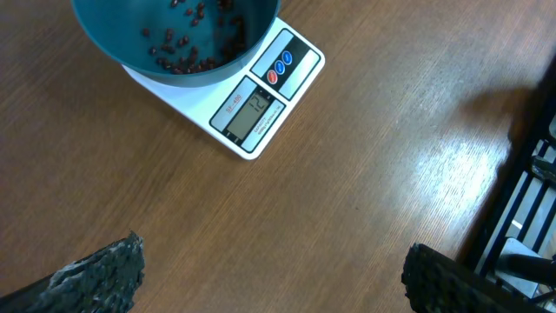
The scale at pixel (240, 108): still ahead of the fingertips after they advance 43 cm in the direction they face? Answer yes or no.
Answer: No.
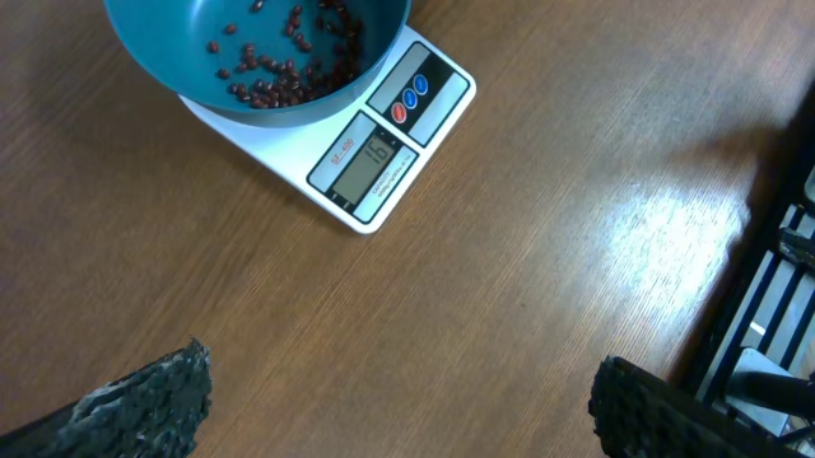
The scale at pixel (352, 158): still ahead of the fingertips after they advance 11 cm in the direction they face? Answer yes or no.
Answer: Yes.
